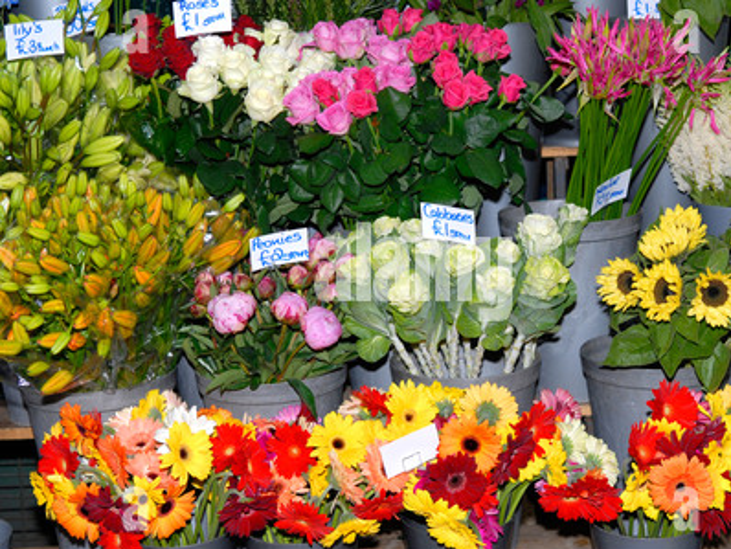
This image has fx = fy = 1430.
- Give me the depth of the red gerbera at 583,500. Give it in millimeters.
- about 1842 mm
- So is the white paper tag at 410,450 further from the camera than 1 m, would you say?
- yes
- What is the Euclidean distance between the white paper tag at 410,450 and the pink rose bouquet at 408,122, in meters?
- about 0.505 m
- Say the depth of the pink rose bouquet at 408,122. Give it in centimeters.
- about 207.6 cm
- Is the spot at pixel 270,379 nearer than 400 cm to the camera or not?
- yes
